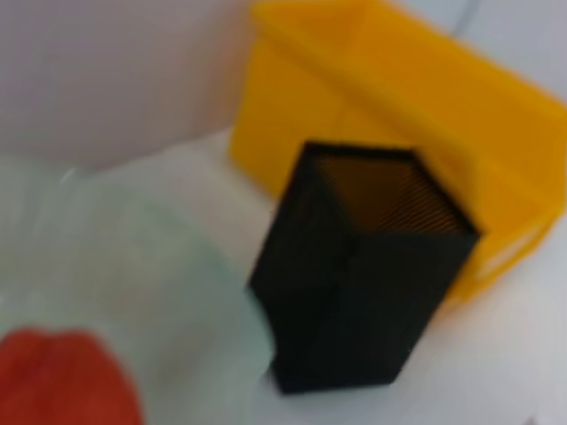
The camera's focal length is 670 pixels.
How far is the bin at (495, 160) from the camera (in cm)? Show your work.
Actual span ≈ 24.3 cm
Edge pixels: (254, 49), (548, 229)
Apparent span = sqrt((548 - 254)^2 + (229 - 49)^2) = 345 px
Distance from the camera = focal length * actual span / apparent span = 670 * 24.3 / 345 = 47.2 cm
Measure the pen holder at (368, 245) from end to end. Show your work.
Actual span ≈ 14.1 cm
Edge pixels: (311, 390), (407, 151)
Apparent span = sqrt((407 - 311)^2 + (390 - 151)^2) = 258 px
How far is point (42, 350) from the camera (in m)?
0.266
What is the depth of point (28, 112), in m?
0.381
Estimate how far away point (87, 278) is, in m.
0.368
